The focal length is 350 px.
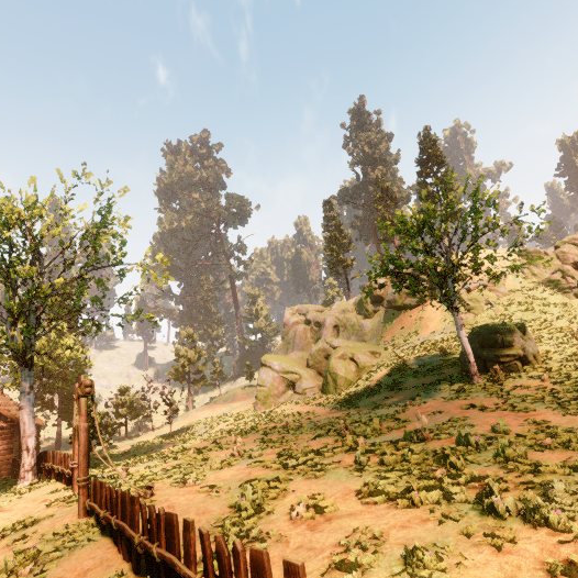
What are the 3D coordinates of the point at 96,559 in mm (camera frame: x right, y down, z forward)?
(-4085, 5765, 7336)

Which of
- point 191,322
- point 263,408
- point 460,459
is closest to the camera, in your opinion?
point 460,459

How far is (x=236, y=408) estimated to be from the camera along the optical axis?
39189mm

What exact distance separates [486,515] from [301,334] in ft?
131

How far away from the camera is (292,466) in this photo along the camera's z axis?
34.8 feet

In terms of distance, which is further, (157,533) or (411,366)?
(411,366)

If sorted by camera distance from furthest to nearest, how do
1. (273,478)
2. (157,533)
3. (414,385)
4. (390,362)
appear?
(390,362) → (414,385) → (273,478) → (157,533)

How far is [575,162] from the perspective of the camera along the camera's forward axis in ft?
253

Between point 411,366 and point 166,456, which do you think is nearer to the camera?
point 166,456

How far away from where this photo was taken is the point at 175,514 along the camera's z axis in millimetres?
5664

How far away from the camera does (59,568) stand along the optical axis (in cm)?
727

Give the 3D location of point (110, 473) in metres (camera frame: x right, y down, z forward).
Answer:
(-7.77, 8.07, 15.16)

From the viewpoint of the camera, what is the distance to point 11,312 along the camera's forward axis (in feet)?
55.9

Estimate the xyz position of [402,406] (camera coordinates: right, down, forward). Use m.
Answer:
(5.66, 5.86, 17.33)

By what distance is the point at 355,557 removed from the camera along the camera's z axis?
5351 millimetres

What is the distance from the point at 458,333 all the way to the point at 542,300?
49.0 ft

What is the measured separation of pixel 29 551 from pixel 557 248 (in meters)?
38.7

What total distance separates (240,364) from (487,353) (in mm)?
63763

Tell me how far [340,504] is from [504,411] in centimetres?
840

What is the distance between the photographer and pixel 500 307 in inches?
1139

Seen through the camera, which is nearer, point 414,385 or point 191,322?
point 414,385

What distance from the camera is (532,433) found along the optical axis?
9.87 meters

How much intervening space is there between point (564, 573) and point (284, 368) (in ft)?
97.3
